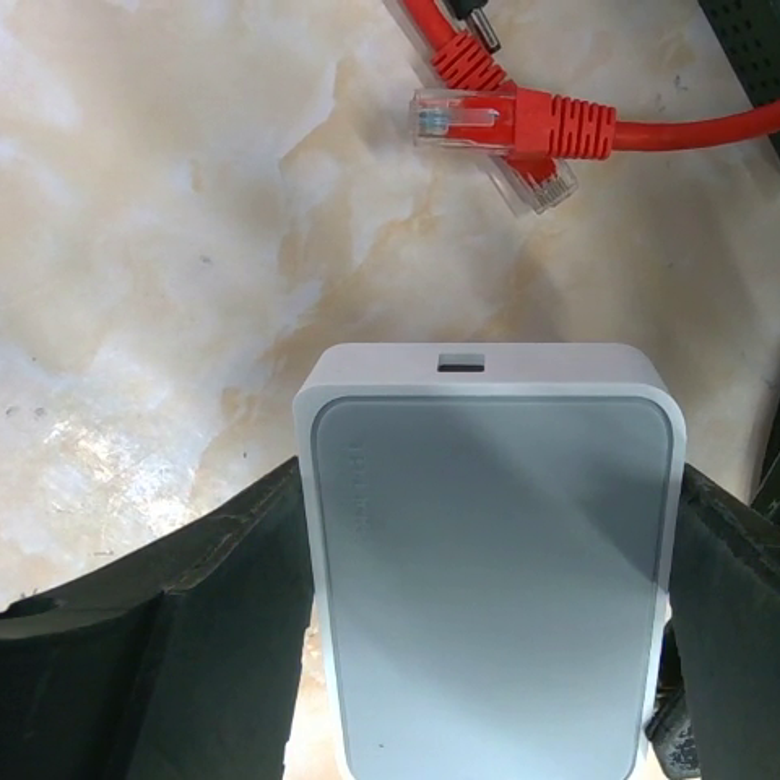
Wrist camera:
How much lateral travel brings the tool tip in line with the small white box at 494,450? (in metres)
right 0.001

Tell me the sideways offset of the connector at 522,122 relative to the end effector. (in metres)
right 0.007

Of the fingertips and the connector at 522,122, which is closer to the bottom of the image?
the fingertips

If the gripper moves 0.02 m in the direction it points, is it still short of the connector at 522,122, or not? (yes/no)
yes

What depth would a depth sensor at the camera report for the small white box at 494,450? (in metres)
0.124

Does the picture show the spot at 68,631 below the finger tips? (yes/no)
yes

